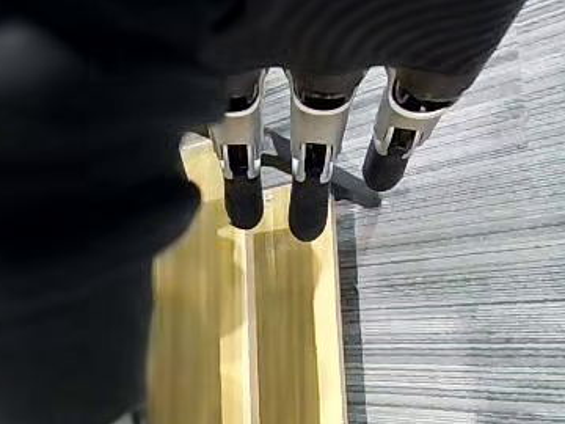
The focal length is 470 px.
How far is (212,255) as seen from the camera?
41.9 centimetres

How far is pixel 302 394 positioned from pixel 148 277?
524mm

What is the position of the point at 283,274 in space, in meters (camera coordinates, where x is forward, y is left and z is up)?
(0.573, -0.002, -0.077)

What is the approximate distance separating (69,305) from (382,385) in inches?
23.88

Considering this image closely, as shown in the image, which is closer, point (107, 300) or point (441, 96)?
point (107, 300)

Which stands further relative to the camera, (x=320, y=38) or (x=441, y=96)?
(x=441, y=96)

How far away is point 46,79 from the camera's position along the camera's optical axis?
1.72 inches

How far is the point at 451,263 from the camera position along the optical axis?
1.881ft

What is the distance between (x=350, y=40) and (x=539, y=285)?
535 mm

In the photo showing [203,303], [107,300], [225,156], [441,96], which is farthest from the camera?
[203,303]

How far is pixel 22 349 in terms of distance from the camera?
49 mm

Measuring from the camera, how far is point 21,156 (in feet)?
0.149

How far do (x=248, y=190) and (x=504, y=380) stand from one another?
49.1cm

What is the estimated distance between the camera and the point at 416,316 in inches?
23.06

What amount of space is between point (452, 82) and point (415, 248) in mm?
520

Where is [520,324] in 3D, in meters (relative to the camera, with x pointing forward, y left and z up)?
(0.521, -0.267, -0.126)

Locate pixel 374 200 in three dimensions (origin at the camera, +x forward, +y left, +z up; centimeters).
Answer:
(62.7, -12.3, 1.4)

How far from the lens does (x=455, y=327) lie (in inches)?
21.95

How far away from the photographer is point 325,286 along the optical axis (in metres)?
0.560

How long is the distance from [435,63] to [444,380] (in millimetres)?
551

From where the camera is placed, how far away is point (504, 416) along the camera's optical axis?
51.4cm

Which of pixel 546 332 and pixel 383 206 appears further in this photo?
pixel 383 206

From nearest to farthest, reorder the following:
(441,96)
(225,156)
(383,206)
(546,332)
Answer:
(441,96)
(225,156)
(546,332)
(383,206)
